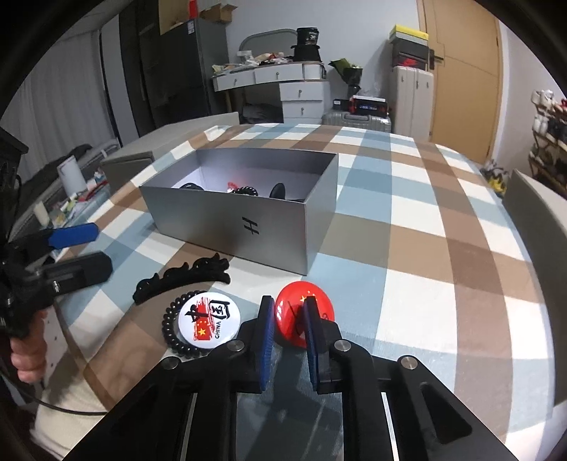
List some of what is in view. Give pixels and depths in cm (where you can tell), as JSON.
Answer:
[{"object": "black bead bracelet", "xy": [170, 325]}, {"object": "open silver box", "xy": [248, 227], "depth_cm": 15.4}, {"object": "black hair clip", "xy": [181, 277], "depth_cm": 16.1}, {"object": "white China badge", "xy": [209, 319], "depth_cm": 12.7}, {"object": "red China badge", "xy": [321, 314]}, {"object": "checked tablecloth", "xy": [408, 231], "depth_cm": 19.6}]

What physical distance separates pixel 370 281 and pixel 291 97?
1.722 m

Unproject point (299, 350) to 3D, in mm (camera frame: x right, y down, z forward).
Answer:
(6, 64, 124)

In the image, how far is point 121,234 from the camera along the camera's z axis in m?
0.234

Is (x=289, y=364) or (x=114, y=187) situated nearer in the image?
(x=289, y=364)

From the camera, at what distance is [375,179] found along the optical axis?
0.908 feet

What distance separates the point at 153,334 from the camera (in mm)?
133

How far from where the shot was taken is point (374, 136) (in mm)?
449

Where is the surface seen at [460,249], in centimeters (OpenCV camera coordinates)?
(17.2, 0.3, 17.0)

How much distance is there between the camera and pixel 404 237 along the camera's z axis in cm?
19.0

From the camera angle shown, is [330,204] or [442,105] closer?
[330,204]

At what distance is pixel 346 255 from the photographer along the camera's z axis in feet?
0.586

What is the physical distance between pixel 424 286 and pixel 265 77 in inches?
71.06

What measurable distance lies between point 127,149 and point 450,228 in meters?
0.816

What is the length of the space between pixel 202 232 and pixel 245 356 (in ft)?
0.441

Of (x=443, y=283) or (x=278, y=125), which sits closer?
(x=443, y=283)

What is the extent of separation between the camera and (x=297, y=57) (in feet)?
4.009

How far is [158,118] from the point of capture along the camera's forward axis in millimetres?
1835
